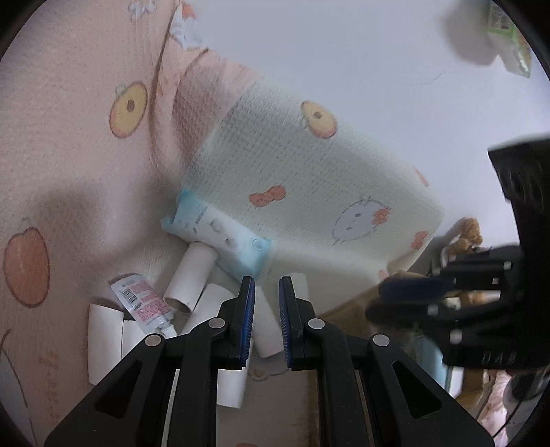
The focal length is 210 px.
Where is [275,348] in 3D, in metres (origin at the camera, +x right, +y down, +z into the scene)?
(0.005, 0.159, 0.252)

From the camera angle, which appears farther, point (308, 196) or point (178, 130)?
point (308, 196)

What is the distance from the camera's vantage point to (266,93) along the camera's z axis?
9.15 inches

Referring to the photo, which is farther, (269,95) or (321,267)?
(321,267)

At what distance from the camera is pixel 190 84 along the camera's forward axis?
8.25 inches

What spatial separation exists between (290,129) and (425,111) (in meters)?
0.324

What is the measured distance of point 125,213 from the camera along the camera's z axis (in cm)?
25.3

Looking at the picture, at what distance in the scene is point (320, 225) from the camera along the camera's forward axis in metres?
0.393

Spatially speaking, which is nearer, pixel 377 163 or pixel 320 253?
pixel 377 163

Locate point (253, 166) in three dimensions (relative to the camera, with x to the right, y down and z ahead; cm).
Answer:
(-2.7, -9.3, 30.0)

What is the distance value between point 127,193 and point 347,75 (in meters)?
0.400

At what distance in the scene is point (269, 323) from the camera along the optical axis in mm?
275

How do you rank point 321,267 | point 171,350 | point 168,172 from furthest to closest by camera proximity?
point 321,267 > point 168,172 > point 171,350

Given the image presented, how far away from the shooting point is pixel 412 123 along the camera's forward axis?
329 millimetres

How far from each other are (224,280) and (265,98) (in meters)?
0.270

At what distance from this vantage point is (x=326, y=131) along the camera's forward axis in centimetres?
26.4

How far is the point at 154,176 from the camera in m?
0.281

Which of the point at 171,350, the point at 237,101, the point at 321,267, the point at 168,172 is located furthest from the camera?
the point at 321,267

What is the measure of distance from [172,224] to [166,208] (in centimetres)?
3.9

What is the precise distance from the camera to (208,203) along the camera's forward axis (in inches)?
12.74

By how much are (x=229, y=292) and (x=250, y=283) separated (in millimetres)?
195

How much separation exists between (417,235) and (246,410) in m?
0.504

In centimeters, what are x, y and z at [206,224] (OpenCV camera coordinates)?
(-9.9, -0.7, 30.7)
